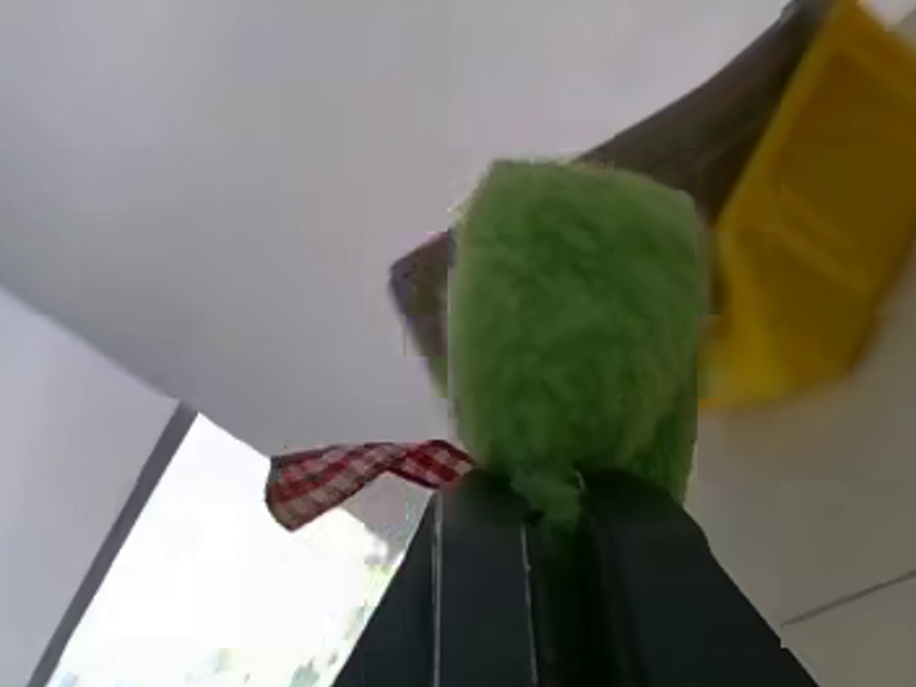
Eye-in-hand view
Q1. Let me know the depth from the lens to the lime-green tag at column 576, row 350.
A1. Approximately 3.5 inches.

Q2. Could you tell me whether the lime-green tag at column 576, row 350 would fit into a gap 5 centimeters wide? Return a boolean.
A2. True

